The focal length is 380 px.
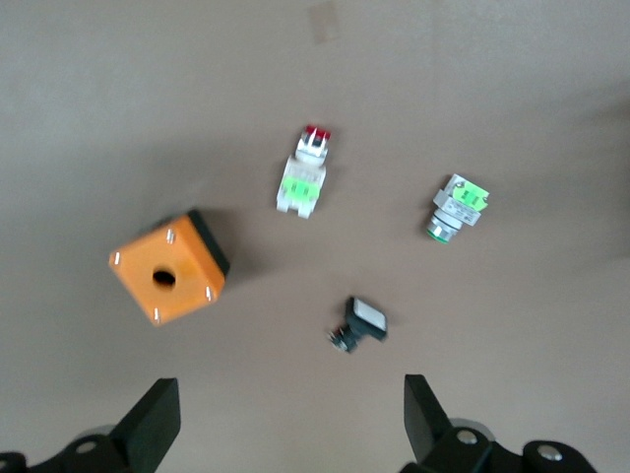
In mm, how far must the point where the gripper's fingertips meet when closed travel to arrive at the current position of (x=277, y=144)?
252

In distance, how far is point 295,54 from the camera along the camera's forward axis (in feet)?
1.090

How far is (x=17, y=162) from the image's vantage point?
0.364m

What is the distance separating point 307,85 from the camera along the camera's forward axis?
342mm

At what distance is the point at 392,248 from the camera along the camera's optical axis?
405mm

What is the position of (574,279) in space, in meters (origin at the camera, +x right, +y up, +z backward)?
(0.286, -0.043, -0.421)

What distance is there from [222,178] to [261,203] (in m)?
0.044

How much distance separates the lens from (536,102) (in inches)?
13.78

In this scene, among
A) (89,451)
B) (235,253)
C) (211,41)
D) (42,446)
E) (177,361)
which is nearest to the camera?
(89,451)

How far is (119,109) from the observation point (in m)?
0.347

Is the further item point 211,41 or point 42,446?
point 42,446

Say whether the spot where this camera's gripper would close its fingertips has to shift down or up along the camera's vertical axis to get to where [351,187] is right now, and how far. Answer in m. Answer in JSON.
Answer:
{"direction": "up", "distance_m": 0.115}

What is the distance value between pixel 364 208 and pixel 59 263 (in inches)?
13.00

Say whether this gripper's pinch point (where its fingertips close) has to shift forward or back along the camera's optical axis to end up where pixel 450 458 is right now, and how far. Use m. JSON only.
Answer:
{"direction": "back", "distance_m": 0.069}

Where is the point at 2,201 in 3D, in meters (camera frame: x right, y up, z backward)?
(-0.316, 0.039, -0.379)

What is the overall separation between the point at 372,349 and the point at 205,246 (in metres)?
0.229

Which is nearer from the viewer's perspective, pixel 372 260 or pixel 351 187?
pixel 351 187

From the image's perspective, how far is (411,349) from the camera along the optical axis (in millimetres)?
455

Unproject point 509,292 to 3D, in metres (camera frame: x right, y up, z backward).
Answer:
(0.215, -0.058, -0.427)

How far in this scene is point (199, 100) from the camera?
34.5 centimetres

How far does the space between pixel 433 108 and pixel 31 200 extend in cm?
40.3

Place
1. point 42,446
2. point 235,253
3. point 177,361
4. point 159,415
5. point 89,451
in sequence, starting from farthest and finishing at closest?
point 42,446 > point 177,361 > point 235,253 > point 159,415 > point 89,451

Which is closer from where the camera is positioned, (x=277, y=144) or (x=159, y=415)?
(x=159, y=415)

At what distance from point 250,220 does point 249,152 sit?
69 mm

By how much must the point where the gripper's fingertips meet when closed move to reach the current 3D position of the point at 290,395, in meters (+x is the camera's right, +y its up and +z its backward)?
(-0.024, -0.133, -0.316)

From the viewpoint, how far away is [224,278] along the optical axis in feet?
1.259

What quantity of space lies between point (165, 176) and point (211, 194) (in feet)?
0.152
